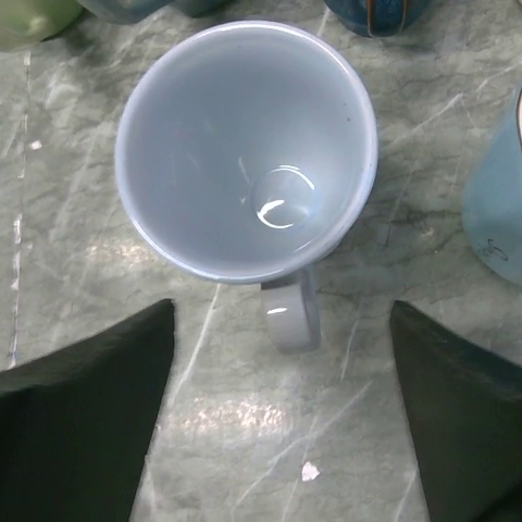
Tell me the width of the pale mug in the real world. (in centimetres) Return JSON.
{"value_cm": 8.4}
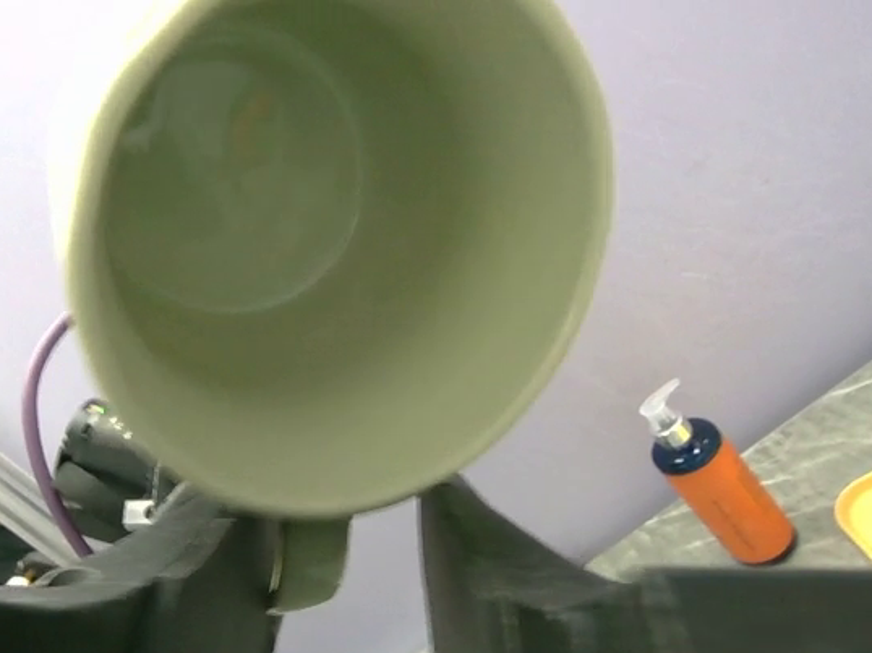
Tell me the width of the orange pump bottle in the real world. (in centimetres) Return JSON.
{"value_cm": 5.4}
